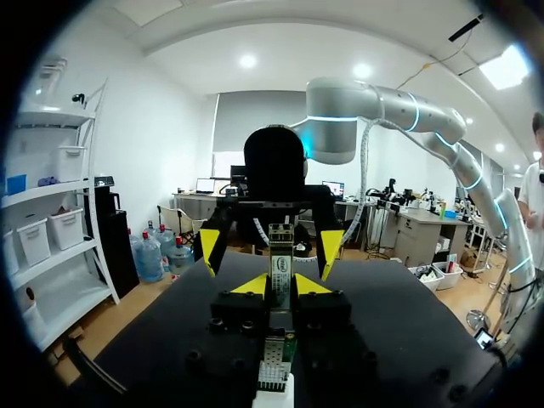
<question>How distant is the point at <205, 116> from the point at <152, 116> (m)?</question>
<answer>About 1.36 m</answer>
<question>How distant is the optical module at pixel <280, 266> from the point at <303, 104> (m)?</question>
<answer>About 3.17 m</answer>
<question>How distant is the point at <190, 304> from the point at <290, 78> (m)?</question>
<answer>About 2.94 m</answer>
<question>How distant is the point at <269, 82> from the point at <349, 198> (m)?</question>
<answer>About 2.26 m</answer>
<question>From where this photo was taken, how far away is the optical module at pixel <280, 266> (m)?</question>
<answer>About 0.10 m</answer>
<question>Which object has the greater depth, the point at <269, 82> or the point at <152, 116>?</question>
<answer>The point at <269, 82></answer>
<question>From this vantage point, how far off is the point at <303, 104> (m)?</question>
<answer>About 2.68 m</answer>
<question>the depth at the point at <290, 78> (m)?</question>
<answer>About 2.23 m</answer>
